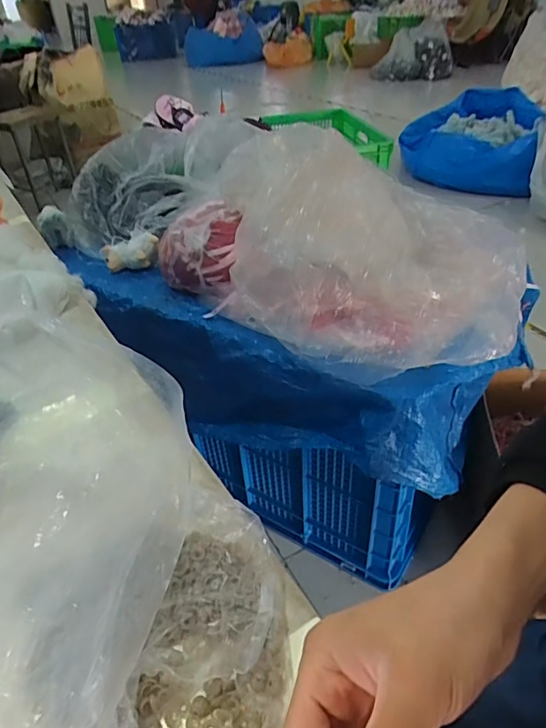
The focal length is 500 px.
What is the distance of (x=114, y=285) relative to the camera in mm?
1053

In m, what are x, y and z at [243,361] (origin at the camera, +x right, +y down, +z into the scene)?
(-0.052, -0.004, 0.874)

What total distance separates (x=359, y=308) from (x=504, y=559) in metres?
0.61

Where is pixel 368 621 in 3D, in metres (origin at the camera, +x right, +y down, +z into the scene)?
(0.044, 0.120, 0.230)

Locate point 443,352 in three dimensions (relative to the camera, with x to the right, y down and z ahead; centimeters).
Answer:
(25.6, -1.8, 74.6)

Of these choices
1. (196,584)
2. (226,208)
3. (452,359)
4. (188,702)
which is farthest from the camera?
(226,208)

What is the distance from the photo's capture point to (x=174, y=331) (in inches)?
37.73

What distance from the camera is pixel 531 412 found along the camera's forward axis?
1.19 metres

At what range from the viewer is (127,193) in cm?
116.6

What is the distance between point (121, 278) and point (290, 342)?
47.7cm

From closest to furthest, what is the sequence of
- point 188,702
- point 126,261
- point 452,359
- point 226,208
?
point 188,702
point 452,359
point 226,208
point 126,261

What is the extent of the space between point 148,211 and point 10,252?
0.51m

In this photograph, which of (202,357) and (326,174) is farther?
(202,357)

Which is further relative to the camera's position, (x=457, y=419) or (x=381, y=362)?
(x=457, y=419)

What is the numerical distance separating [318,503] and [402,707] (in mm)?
832

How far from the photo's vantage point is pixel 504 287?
82.7cm

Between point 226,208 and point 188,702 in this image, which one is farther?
point 226,208

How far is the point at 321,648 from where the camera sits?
0.23m

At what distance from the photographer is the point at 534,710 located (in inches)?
15.57

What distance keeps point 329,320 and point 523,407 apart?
0.66 metres

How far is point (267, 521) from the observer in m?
1.14

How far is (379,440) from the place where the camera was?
0.78 m

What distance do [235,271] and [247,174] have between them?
0.17 metres
